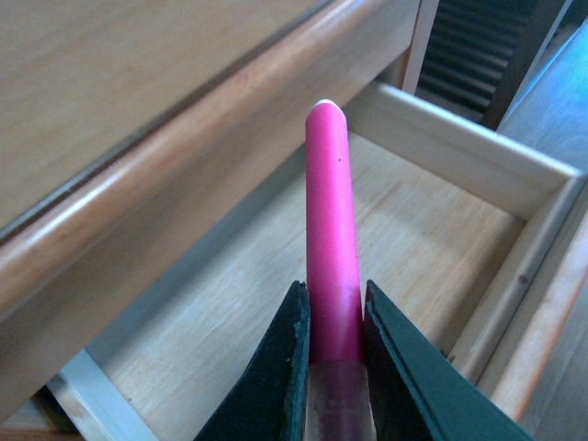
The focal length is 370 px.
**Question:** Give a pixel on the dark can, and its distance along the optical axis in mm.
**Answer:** No dark can in this image

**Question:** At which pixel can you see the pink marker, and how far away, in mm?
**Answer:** <330, 230>, 102 millimetres

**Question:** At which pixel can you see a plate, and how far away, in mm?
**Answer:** Not in frame

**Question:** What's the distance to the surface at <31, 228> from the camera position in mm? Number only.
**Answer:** 120

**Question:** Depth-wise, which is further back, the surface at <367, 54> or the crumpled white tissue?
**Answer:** Not visible

